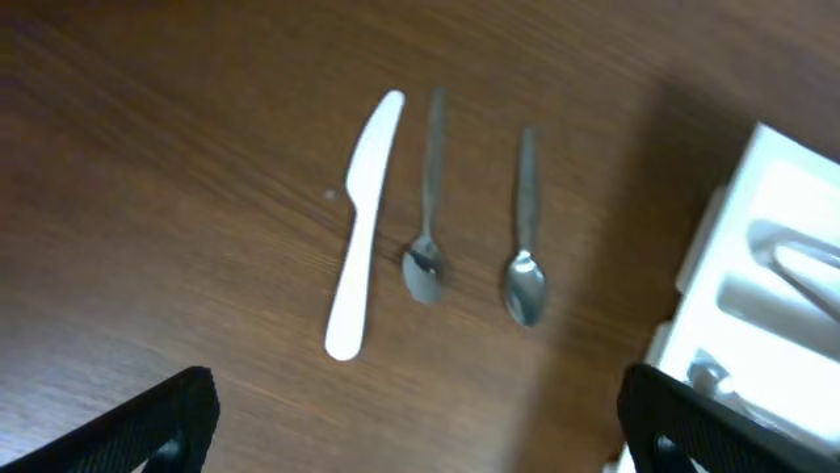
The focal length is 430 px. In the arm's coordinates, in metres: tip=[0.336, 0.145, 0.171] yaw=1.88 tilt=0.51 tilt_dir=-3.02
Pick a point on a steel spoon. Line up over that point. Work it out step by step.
Steel spoon: at (526, 293)
Where the gripper would land: (390, 301)
Error right in the image ≈ 0.091 m
Error up in the image ≈ 0.006 m
Image right, in the arm's axes = (cos(yaw), sin(yaw)) = (cos(1.88), sin(1.88)) = (-0.304, 0.953)
Image up, in the arm's axes = (-sin(yaw), cos(yaw)) = (-0.953, -0.304)
Move = error right * image right + error up * image up = 0.091 * (-0.304, 0.953) + 0.006 * (-0.953, -0.304) = (-0.033, 0.085) m
New position = tip + move = (0.336, 0.145) + (-0.033, 0.085) = (0.303, 0.230) m
Length of the move = sqrt((-0.033)^2 + 0.085^2) = 0.091 m
Lined up already (within 0.02 m)? 0.091 >= 0.02, so no
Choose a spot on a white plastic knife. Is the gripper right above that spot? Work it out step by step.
White plastic knife: at (369, 163)
Where the gripper would land: (390, 301)
Error right in the image ≈ -0.014 m
Error up in the image ≈ 0.088 m
Image right, in the arm's axes = (cos(yaw), sin(yaw)) = (cos(1.88), sin(1.88)) = (-0.304, 0.953)
Image up, in the arm's axes = (-sin(yaw), cos(yaw)) = (-0.953, -0.304)
Move = error right * image right + error up * image up = -0.014 * (-0.304, 0.953) + 0.088 * (-0.953, -0.304) = (-0.080, -0.040) m
New position = tip + move = (0.336, 0.145) + (-0.080, -0.040) = (0.256, 0.105) m
Length of the move = sqrt((-0.080)^2 + (-0.040)^2) = 0.089 m
Lined up (within 0.02 m)? 0.089 >= 0.02, so no
